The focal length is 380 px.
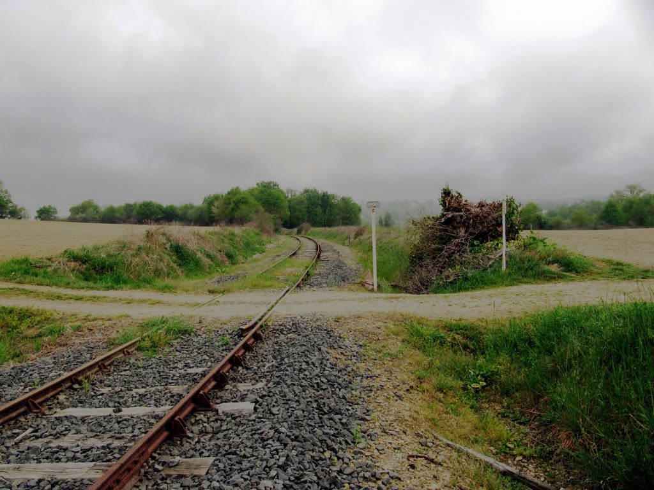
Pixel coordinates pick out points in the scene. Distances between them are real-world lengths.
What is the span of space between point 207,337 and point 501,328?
547 cm

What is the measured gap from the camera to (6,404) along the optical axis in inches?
180

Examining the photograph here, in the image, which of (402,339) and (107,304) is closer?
(402,339)

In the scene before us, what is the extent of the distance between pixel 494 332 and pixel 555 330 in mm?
1038

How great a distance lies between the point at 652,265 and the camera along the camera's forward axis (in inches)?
497

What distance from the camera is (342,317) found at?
8.39 meters

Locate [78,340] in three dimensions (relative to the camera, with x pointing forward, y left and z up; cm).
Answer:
(769, 497, -191)

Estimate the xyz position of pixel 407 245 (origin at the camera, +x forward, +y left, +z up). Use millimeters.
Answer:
(16891, -3556, -14)

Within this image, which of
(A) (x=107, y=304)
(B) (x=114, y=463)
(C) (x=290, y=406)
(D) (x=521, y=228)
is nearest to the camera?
(B) (x=114, y=463)

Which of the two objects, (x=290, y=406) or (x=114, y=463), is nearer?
(x=114, y=463)

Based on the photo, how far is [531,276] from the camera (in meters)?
12.0

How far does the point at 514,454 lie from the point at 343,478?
2.10 metres

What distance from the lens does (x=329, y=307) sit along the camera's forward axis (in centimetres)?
971

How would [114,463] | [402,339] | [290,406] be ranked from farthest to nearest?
[402,339], [290,406], [114,463]

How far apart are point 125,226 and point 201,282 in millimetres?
50244

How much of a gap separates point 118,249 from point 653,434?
16.8 meters

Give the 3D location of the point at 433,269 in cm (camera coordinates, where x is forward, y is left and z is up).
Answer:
(1377, -382, -88)

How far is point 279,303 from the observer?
10211 millimetres

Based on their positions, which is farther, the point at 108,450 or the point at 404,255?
the point at 404,255

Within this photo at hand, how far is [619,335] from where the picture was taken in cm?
496

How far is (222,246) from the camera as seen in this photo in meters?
22.7

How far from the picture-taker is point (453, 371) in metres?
6.02

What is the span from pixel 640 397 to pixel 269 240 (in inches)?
1521
